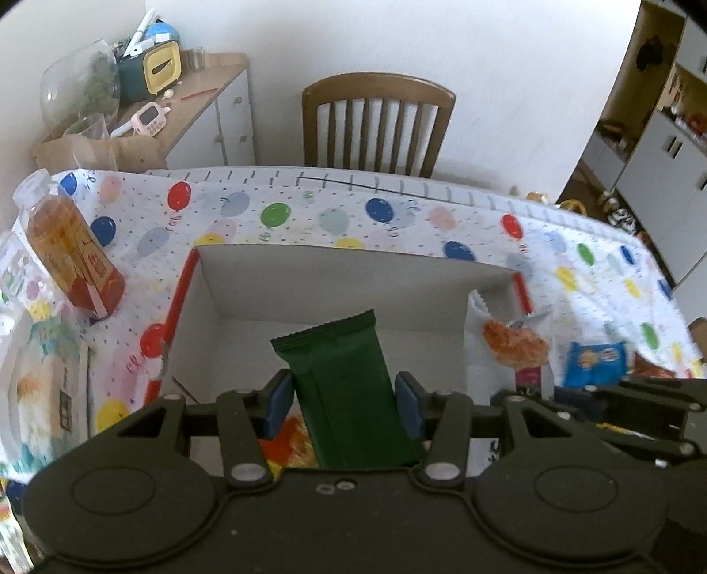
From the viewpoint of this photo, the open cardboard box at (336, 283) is 11.0 inches away.
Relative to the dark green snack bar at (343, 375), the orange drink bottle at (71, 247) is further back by 3.4 inches.
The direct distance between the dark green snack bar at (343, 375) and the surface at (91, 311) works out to 12.7 inches.
